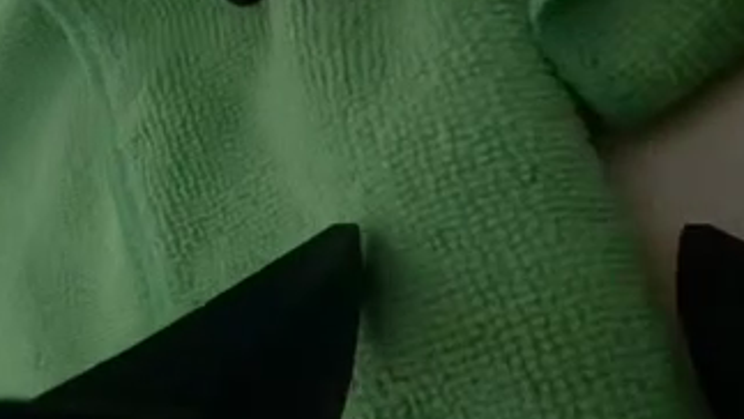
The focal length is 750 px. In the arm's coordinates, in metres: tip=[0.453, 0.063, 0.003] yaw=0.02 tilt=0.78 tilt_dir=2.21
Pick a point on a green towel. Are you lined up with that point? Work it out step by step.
Green towel: pixel (510, 270)
Going straight down, the gripper lands at: (537, 268)
Error right in the image ≈ 0.003 m
Error up in the image ≈ -0.001 m
Image right, in the arm's axes = (cos(yaw), sin(yaw)) = (cos(0.02), sin(0.02)) = (1.000, 0.020)
Image up, in the arm's axes = (-sin(yaw), cos(yaw)) = (-0.020, 1.000)
Move = error right * image right + error up * image up = 0.003 * (1.000, 0.020) + (-0.001) * (-0.020, 1.000) = (0.003, -0.001) m
Target = tip + move = (0.453, 0.063) + (0.003, -0.001) = (0.456, 0.062) m
Distance to move = sqrt(0.003^2 + (-0.001)^2) = 0.003 m
Lined up (within 0.02 m)? 0.003 < 0.02, so yes
